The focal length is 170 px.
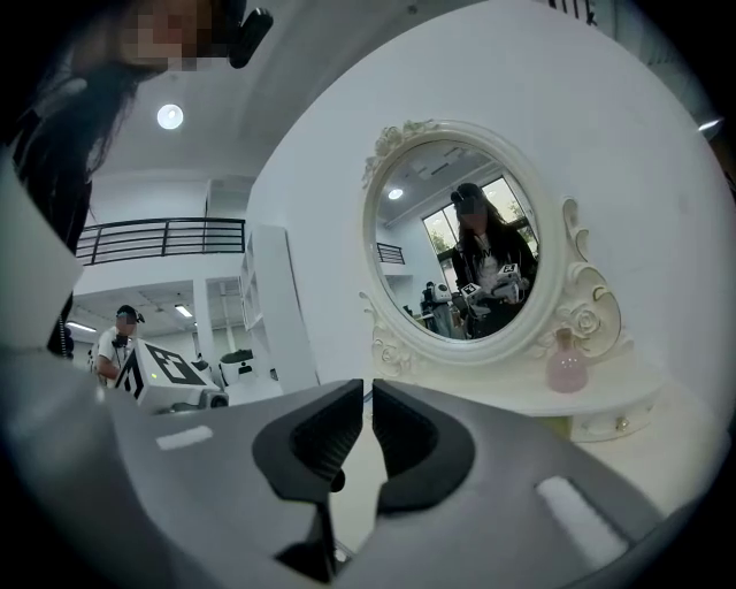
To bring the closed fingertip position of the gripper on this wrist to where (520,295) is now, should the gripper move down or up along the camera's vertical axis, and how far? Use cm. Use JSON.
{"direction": "up", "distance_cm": 5.0}

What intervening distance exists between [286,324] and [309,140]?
3.875 feet

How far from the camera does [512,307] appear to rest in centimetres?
30.9

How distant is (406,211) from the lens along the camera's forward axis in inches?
18.91

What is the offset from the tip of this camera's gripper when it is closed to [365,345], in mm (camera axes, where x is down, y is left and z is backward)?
(147, 6, -542)

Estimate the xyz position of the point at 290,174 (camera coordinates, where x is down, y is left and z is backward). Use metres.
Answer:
(-0.898, 0.587, -1.099)

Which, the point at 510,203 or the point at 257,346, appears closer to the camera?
the point at 510,203

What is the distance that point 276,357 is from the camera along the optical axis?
918mm

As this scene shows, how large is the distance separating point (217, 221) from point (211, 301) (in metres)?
1.694

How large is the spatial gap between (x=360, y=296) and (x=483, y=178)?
1.584ft

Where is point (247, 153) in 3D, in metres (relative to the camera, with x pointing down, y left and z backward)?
(-3.280, 2.825, -2.932)

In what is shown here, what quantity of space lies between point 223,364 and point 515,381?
8.071 feet

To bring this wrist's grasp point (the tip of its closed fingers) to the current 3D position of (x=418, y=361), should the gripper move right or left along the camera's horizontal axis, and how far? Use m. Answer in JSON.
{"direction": "right", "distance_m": 0.147}

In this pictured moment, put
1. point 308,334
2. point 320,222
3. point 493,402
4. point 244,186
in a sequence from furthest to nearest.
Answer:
point 244,186 > point 308,334 > point 320,222 > point 493,402

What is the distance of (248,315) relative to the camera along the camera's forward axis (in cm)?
139.8

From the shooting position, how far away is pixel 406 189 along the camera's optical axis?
18.38 inches

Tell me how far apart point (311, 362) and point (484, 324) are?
3.321ft

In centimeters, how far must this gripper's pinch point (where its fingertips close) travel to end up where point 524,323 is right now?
35.7

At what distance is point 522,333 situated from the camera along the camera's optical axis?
27.6 centimetres

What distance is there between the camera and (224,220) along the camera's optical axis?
9.353 feet

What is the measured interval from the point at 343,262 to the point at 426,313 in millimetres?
395

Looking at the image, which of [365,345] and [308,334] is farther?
[308,334]

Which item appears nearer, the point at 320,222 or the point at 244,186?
the point at 320,222

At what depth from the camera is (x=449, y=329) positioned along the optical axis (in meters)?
0.423

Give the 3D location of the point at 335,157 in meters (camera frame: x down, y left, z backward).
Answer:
(-0.634, 0.154, -0.682)

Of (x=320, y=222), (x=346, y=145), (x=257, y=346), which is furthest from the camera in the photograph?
(x=257, y=346)

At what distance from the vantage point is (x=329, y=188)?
0.732 meters
